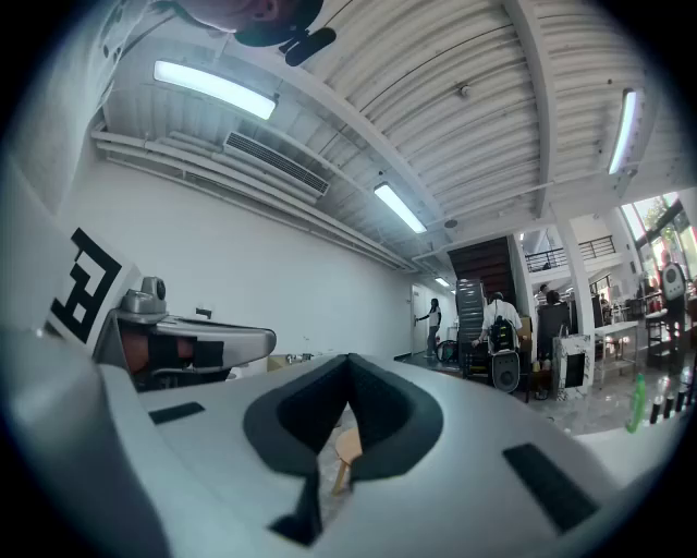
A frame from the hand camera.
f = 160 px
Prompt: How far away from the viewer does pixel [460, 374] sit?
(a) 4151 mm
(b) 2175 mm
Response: (b)

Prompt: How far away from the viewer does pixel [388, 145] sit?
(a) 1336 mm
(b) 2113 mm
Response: (a)

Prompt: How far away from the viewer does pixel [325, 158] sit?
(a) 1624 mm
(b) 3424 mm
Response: (a)

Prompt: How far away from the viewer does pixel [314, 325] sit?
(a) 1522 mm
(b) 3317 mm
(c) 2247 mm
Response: (c)

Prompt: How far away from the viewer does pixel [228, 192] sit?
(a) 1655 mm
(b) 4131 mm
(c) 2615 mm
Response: (a)

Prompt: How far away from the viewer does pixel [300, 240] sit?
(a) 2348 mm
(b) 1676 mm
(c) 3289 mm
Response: (a)

